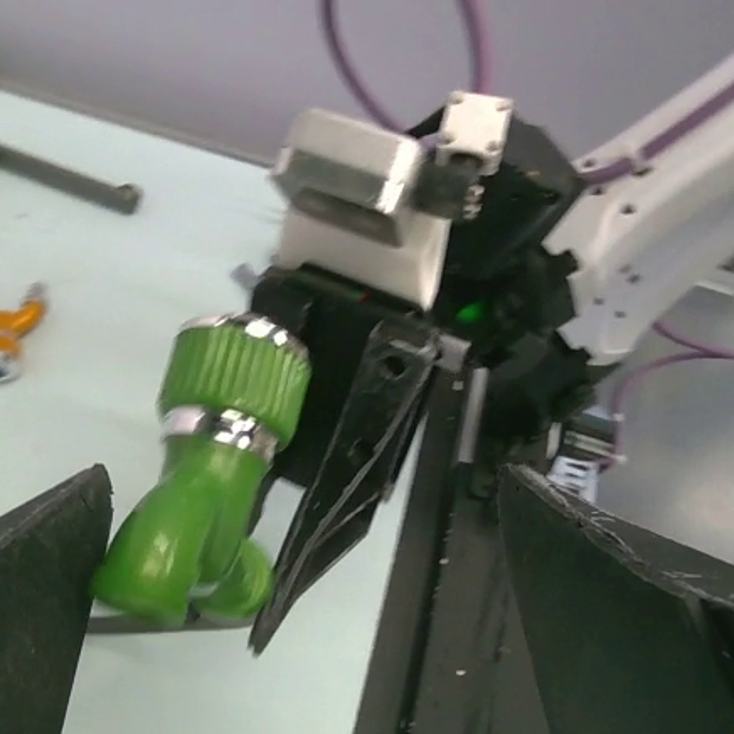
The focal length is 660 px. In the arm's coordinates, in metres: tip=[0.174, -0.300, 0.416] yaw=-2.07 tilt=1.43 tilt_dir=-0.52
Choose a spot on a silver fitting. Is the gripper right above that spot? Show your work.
Silver fitting: at (228, 428)
Spot straight below the gripper: (282, 596)
Offset right in the picture ≈ -0.019 m
Offset up in the picture ≈ 0.018 m
Picture right, in the arm's axes = (cos(yaw), sin(yaw)) = (cos(-2.07), sin(-2.07)) = (-0.479, -0.878)
Picture up, in the arm's axes = (-sin(yaw), cos(yaw)) = (0.878, -0.479)
Move = offset right × picture right + offset up × picture up = -0.019 × (-0.479, -0.878) + 0.018 × (0.878, -0.479) = (0.025, 0.008) m
Goal = tip + move = (0.174, -0.300) + (0.025, 0.008) = (0.199, -0.292) m
Distance to move = √(0.025² + 0.008²) = 0.026 m
Lined up (within 0.02 m)? 0.026 ≥ 0.02, so no
